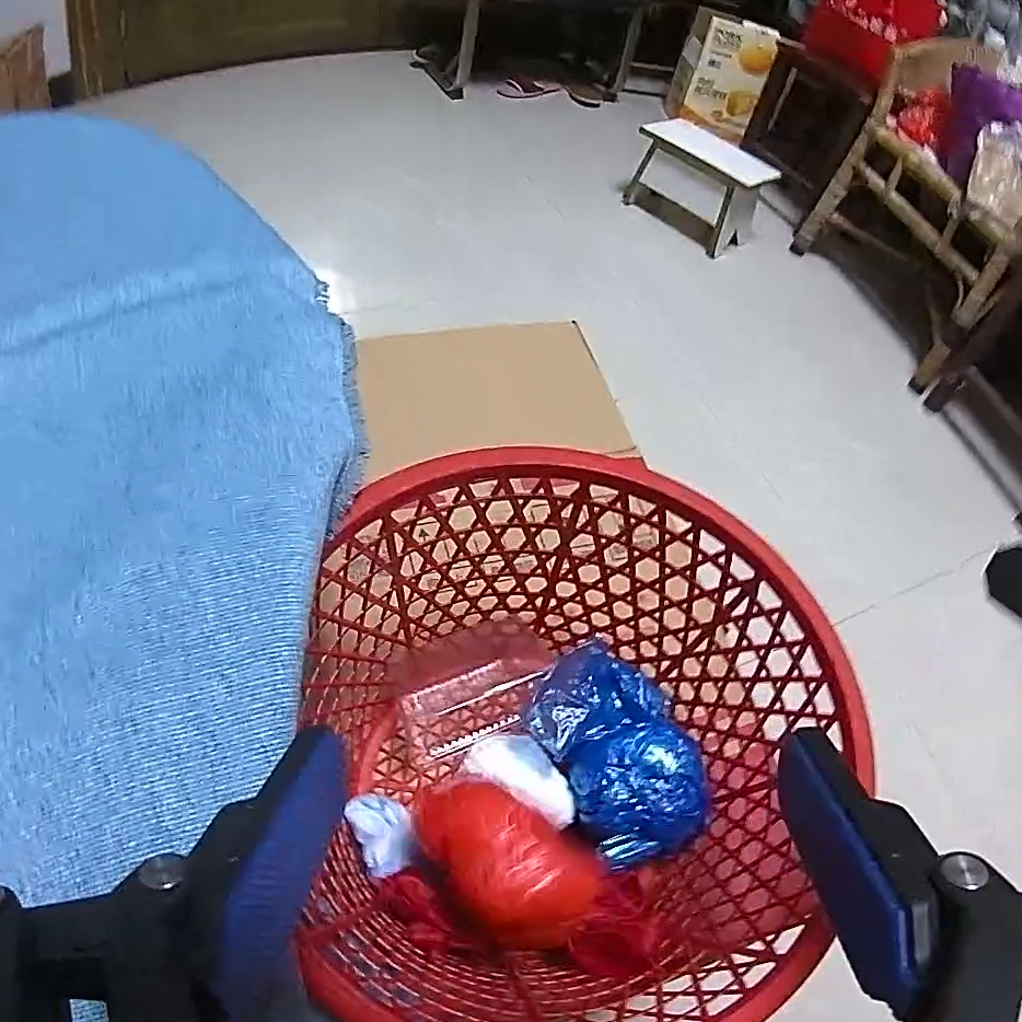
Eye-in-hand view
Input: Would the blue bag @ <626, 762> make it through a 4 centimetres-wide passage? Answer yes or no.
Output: No.
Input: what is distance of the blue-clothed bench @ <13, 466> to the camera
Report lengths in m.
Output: 0.172 metres.
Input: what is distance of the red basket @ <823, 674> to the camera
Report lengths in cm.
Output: 26.3 centimetres.
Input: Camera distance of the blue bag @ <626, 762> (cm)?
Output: 29.3 centimetres.
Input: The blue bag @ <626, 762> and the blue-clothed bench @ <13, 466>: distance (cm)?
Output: 27.6 centimetres.
